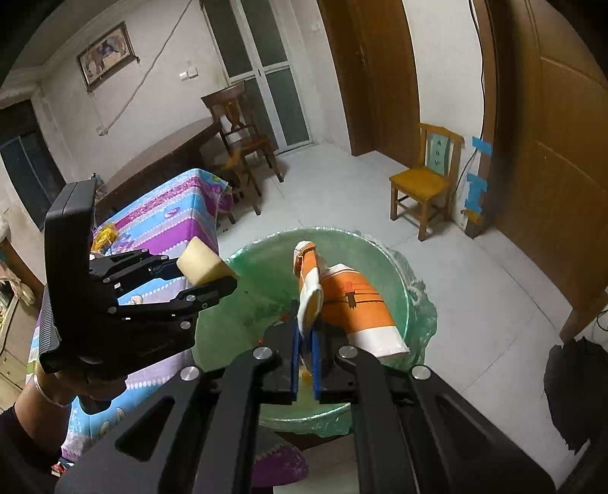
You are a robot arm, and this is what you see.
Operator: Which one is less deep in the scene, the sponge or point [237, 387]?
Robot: point [237, 387]
